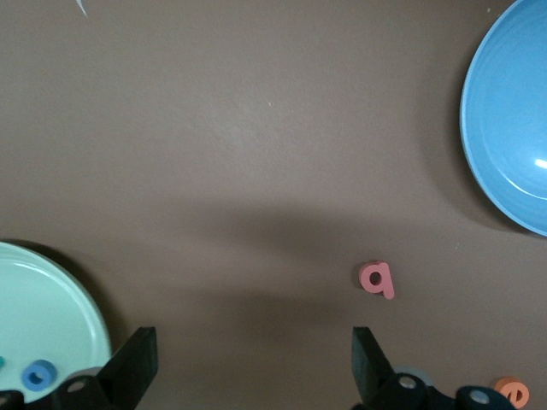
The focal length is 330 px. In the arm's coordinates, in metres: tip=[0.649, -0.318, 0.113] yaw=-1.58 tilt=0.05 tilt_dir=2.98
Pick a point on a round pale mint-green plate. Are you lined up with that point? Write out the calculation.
Round pale mint-green plate: at (52, 322)
Where the gripper would land: (265, 262)
Offset right in the image ≈ -0.185 m
Offset up in the image ≈ -0.048 m
Image right, in the arm's axes = (cos(yaw), sin(yaw)) = (cos(-1.58), sin(-1.58)) = (-0.009, -1.000)
Image up, in the arm's axes = (-sin(yaw), cos(yaw)) = (1.000, -0.009)
Move = offset right × image right + offset up × image up = -0.185 × (-0.009, -1.000) + (-0.048) × (1.000, -0.009) = (-0.046, 0.185) m
New position = tip + move = (0.649, -0.318) + (-0.046, 0.185) = (0.603, -0.133) m
Length of the move = √((-0.046)² + 0.185²) = 0.191 m
Lined up (within 0.02 m)? 0.191 ≥ 0.02, so no
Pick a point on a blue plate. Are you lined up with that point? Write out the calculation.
Blue plate: at (504, 98)
Where the gripper would land: (265, 262)
Offset right in the image ≈ 0.193 m
Offset up in the image ≈ 0.131 m
Image right, in the arm's axes = (cos(yaw), sin(yaw)) = (cos(-1.58), sin(-1.58)) = (-0.009, -1.000)
Image up, in the arm's axes = (-sin(yaw), cos(yaw)) = (1.000, -0.009)
Move = offset right × image right + offset up × image up = 0.193 × (-0.009, -1.000) + 0.131 × (1.000, -0.009) = (0.129, -0.194) m
New position = tip + move = (0.649, -0.318) + (0.129, -0.194) = (0.778, -0.512) m
Length of the move = √(0.129² + (-0.194)²) = 0.233 m
Lined up (within 0.02 m)? 0.233 ≥ 0.02, so no
